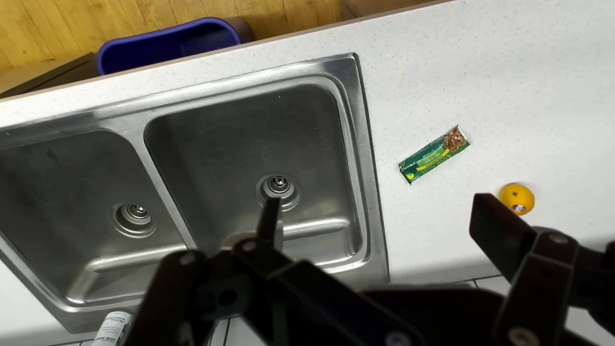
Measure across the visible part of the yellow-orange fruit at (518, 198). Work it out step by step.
Physical span ≈ 7.6 cm
Edges: (503, 185), (532, 209)
Apparent span = √((532 − 503)² + (209 − 185)²) = 38 px
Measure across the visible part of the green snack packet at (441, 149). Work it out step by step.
Physical span ≈ 13.0 cm
Edges: (403, 175), (463, 135)
Apparent span = √((463 − 403)² + (175 − 135)²) = 72 px
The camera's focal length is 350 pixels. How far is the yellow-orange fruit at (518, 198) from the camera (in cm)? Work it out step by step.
Depth = focal length × physical span ÷ apparent span = 350 × 7.6 ÷ 38 = 70.0 cm
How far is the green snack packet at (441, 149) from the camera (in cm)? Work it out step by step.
Depth = focal length × physical span ÷ apparent span = 350 × 13.0 ÷ 72 = 63.2 cm
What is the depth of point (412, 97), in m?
0.600
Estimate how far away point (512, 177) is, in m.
0.687
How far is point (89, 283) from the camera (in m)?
0.921
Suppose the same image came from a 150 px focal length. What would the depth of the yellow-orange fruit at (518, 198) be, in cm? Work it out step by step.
Depth = focal length × physical span ÷ apparent span = 150 × 7.6 ÷ 38 = 30.0 cm
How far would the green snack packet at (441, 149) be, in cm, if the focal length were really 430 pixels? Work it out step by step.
Depth = focal length × physical span ÷ apparent span = 430 × 13.0 ÷ 72 = 77.6 cm
